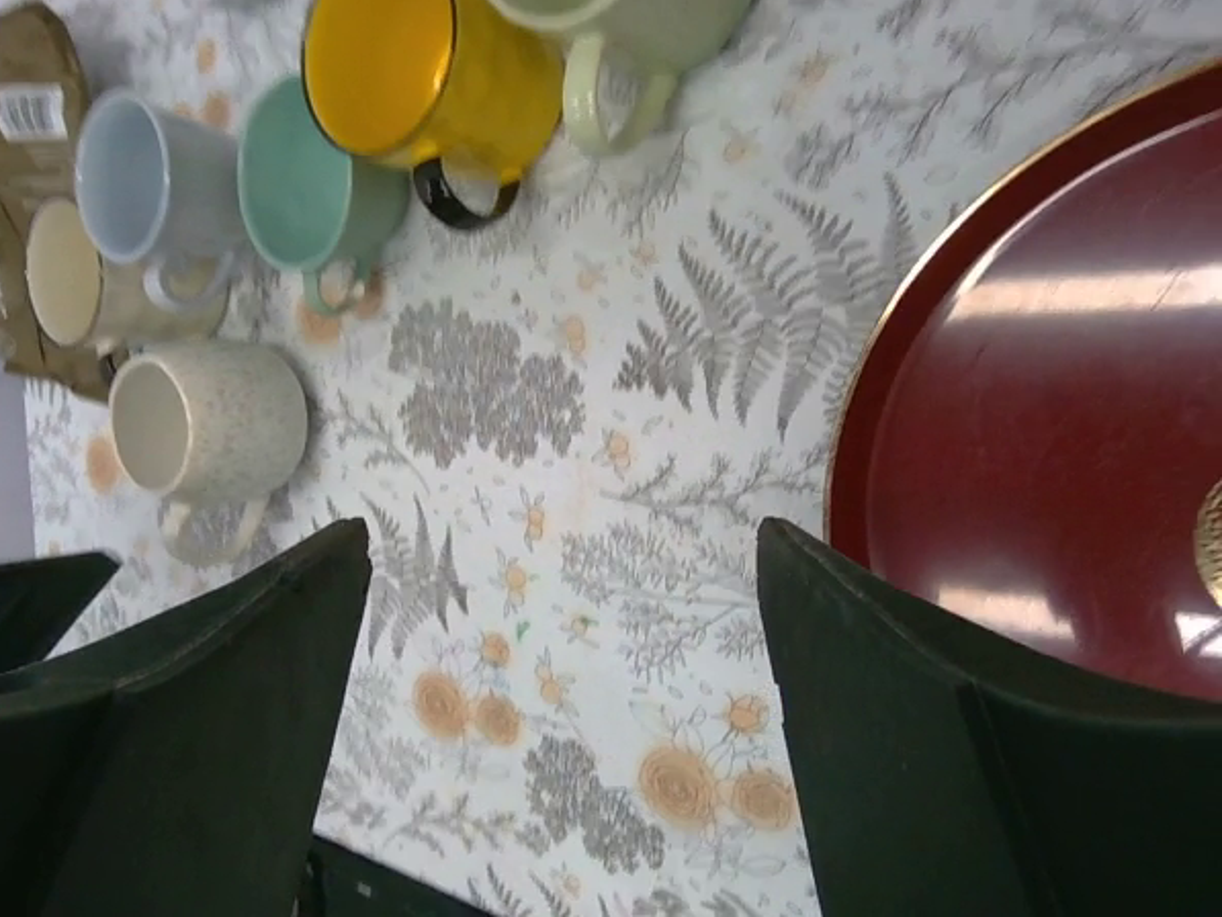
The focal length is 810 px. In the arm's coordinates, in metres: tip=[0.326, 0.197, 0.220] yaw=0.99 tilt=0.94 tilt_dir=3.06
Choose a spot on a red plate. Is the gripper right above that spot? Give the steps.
Red plate: pixel (1028, 457)
Where the gripper would land: (830, 450)
Gap right in the picture ≈ 0.064 m
Gap up in the picture ≈ -0.001 m
Picture right, in the arm's axes = (cos(yaw), sin(yaw)) = (cos(0.99), sin(0.99)) = (0.549, 0.836)
Picture up, in the arm's axes = (-sin(yaw), cos(yaw)) = (-0.836, 0.549)
Move = gap right · picture right + gap up · picture up = 0.064 · (0.549, 0.836) + (-0.001) · (-0.836, 0.549) = (0.036, 0.053) m
Goal = tip + move = (0.326, 0.197) + (0.036, 0.053) = (0.362, 0.250) m
Length of the move = √(0.036² + 0.053²) = 0.064 m
Lined up (within 0.02 m)? 0.064 ≥ 0.02, so no
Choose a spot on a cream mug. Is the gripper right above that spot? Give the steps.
Cream mug: pixel (209, 414)
Where the gripper would land: (830, 450)
Gap right in the picture ≈ -0.311 m
Gap up in the picture ≈ 0.007 m
Picture right, in the arm's axes = (cos(yaw), sin(yaw)) = (cos(0.99), sin(0.99)) = (0.549, 0.836)
Picture up, in the arm's axes = (-sin(yaw), cos(yaw)) = (-0.836, 0.549)
Move = gap right · picture right + gap up · picture up = -0.311 · (0.549, 0.836) + 0.007 · (-0.836, 0.549) = (-0.177, -0.256) m
Goal = tip + move = (0.326, 0.197) + (-0.177, -0.256) = (0.149, -0.059) m
Length of the move = √((-0.177)² + (-0.256)²) = 0.311 m
Lined up (within 0.02 m)? 0.311 ≥ 0.02, so no
